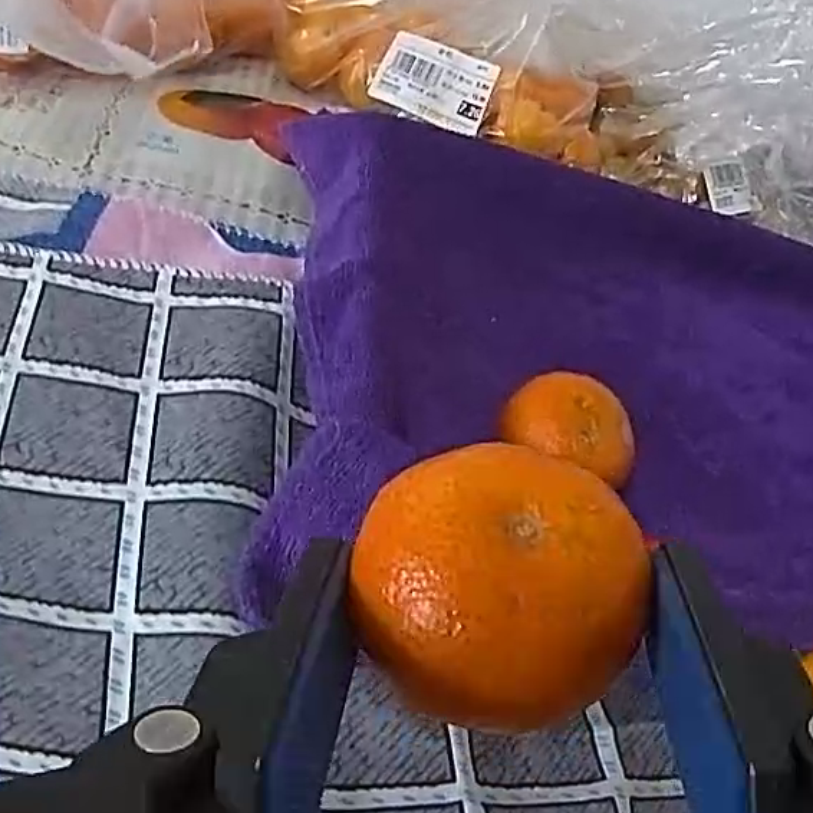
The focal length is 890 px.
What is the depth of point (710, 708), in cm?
8.1
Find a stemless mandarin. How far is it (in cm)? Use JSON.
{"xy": [499, 585], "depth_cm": 9.8}
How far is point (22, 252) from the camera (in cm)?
25.6
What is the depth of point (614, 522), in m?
0.109
